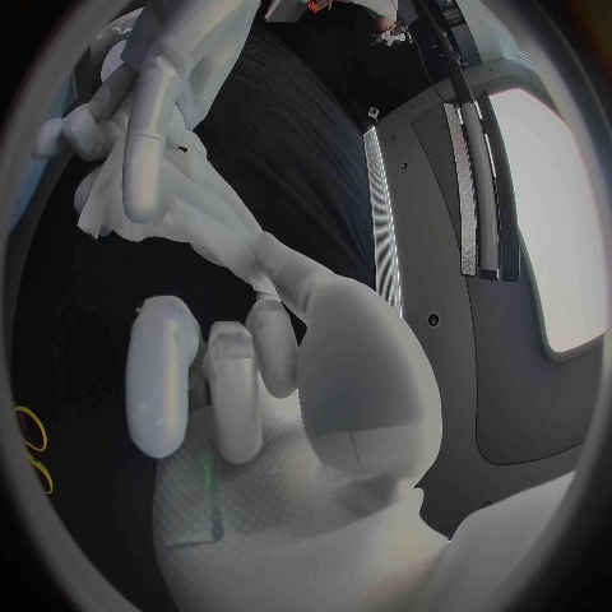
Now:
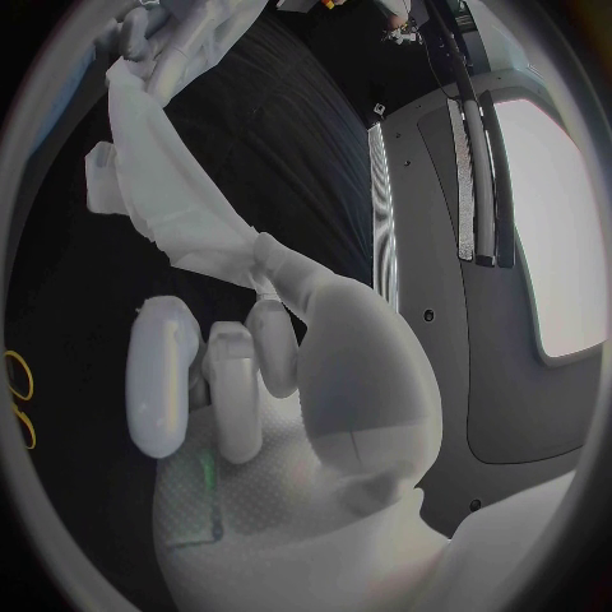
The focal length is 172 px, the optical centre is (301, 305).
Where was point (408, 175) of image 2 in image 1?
[406, 177]
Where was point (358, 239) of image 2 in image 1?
[359, 247]
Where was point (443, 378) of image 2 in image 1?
[449, 381]
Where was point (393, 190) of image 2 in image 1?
[391, 194]
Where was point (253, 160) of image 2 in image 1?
[249, 178]
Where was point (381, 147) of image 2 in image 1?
[378, 151]
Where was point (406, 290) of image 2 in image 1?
[409, 295]
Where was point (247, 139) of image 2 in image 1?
[243, 157]
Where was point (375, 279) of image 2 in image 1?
[378, 286]
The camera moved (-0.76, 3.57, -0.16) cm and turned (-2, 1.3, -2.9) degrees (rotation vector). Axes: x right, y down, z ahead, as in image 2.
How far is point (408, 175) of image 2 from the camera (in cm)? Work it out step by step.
In image 1: (406, 177)
Lens distortion: too large to triangulate
Depth by eye ~ 143.6 cm
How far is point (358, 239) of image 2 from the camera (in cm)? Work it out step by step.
In image 1: (359, 247)
Lens distortion: too large to triangulate
Depth by eye ~ 135.4 cm
